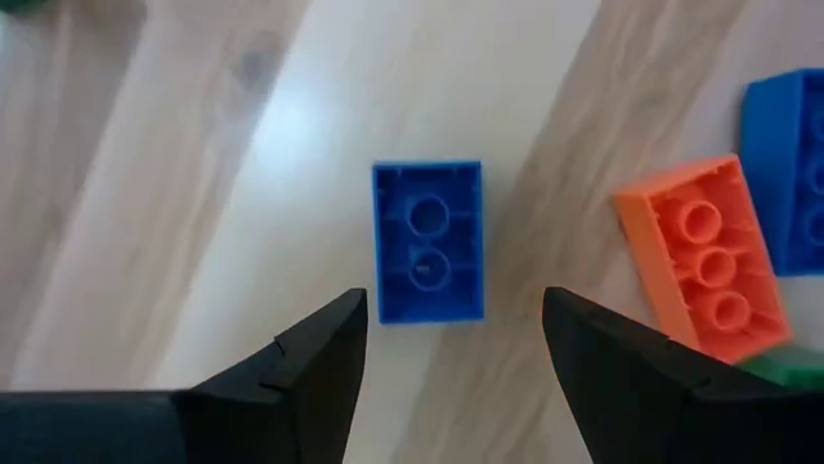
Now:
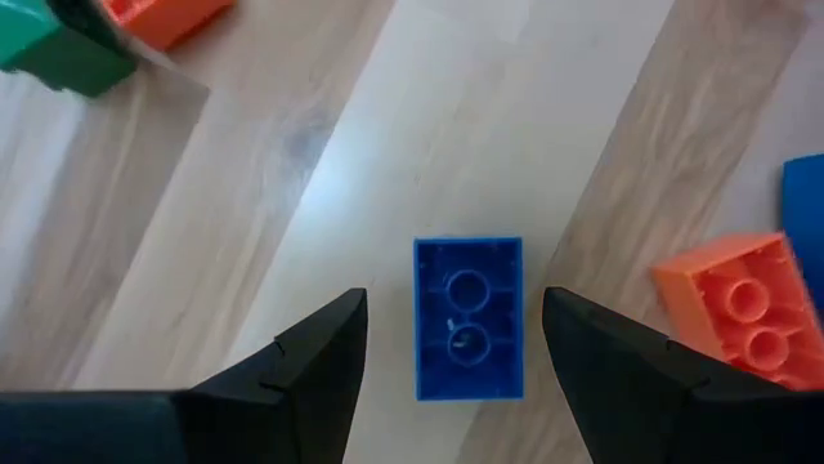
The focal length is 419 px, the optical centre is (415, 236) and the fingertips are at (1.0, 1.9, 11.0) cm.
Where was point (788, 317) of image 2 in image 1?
[738, 238]
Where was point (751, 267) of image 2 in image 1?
[706, 189]
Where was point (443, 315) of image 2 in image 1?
[404, 241]
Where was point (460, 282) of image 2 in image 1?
[419, 208]
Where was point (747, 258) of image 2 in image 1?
[703, 181]
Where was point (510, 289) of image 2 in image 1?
[470, 214]
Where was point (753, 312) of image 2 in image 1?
[706, 233]
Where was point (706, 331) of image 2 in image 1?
[661, 253]
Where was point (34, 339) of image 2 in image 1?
out of view
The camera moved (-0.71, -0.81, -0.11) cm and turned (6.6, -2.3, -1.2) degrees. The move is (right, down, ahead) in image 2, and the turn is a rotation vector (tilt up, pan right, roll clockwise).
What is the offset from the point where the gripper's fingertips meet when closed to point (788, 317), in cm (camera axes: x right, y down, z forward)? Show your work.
Match in image 1: (738, 238)
Lens distortion: small, but there's too little parallax to triangulate reliably
Estimated depth ~ 12.6 cm
Right of the camera ~ 11.4 cm
Down from the camera ~ 2.5 cm
From the fingertips = (right, down, depth) - fingertips = (11.4, 2.5, 12.6) - (1.0, 1.9, 11.0) = (10.4, 0.6, 1.6) cm
Is that point where the fingertips would close? no
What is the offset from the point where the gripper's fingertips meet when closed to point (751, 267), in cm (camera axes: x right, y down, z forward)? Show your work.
Match in image 1: (706, 189)
Lens distortion: small
With the camera's turn undone = (706, 189) rotated by (-6.6, 2.3, 1.2) degrees = (730, 243)
Parallax in y = 243 - 267 = -24 px
Pixels from centre = 243 - 236 = 7 px
Depth = (focal length * move down - pixels from centre * move ahead) / parallax = (419 * (-0.81) - 7 * (-0.11)) / (-24) = (-339.39 - (-0.77)) / (-24) = -338.62 / (-24) = 14.1 cm
Right of the camera ~ 11.5 cm
Down from the camera ~ 1.0 cm
From the fingertips = (right, down, depth) - fingertips = (11.5, 1.0, 14.1) - (1.0, 1.9, 11.0) = (10.5, -0.9, 3.1) cm
Is that point where the fingertips would close? no
